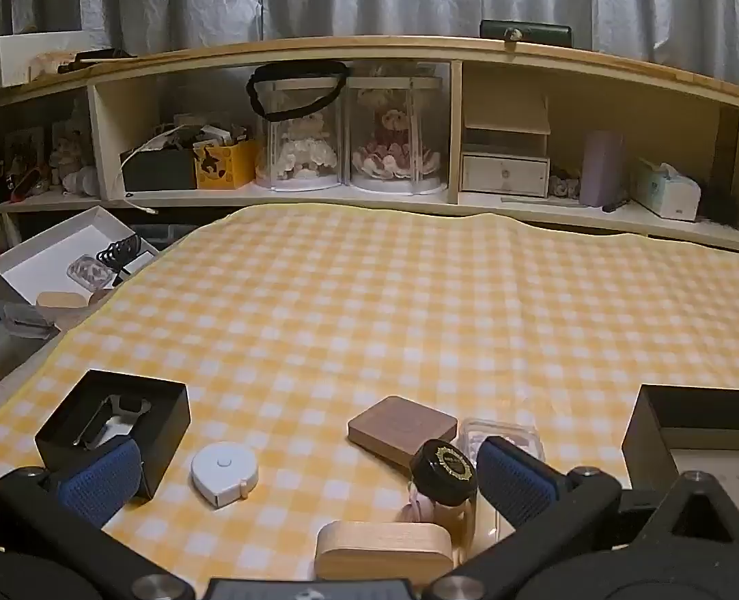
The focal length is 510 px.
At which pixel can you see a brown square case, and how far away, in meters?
(402,428), 0.410 meters

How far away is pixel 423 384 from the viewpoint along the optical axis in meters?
0.496

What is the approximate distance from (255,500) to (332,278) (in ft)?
1.177

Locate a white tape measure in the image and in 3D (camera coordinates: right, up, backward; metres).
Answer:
(225, 472), at (-0.105, -0.128, -0.352)

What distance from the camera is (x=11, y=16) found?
3.394 ft

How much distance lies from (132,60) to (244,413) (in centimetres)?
75.2

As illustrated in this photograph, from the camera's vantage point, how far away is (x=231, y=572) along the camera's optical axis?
28.6cm

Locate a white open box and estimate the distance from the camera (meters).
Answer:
(64, 257), 0.812 meters

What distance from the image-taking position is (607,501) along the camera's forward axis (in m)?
0.083

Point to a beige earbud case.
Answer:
(383, 551)

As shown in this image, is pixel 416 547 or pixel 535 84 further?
pixel 535 84

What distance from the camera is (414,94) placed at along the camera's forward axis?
2.752 ft

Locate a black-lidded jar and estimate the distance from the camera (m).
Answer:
[444, 472], 0.317 m

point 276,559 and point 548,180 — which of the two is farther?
point 548,180

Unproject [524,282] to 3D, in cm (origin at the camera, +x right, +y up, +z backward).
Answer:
(21.1, 2.5, -67.3)

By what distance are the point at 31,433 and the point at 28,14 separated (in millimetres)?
1328

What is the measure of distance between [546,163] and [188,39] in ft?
2.758

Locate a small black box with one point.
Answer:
[115, 428]

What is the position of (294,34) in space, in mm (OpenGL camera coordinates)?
(-159, 620, -1065)

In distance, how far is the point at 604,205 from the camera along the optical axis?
2.922ft

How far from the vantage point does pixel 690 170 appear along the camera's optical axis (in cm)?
97.6

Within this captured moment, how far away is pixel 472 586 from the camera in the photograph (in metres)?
0.062

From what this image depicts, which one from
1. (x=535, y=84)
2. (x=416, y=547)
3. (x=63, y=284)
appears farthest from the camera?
(x=535, y=84)
